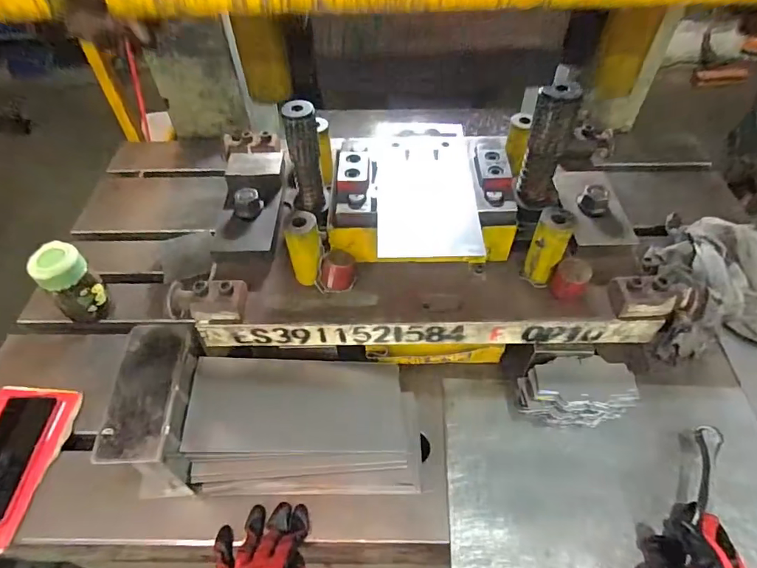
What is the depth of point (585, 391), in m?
0.568
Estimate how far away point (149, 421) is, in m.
0.525
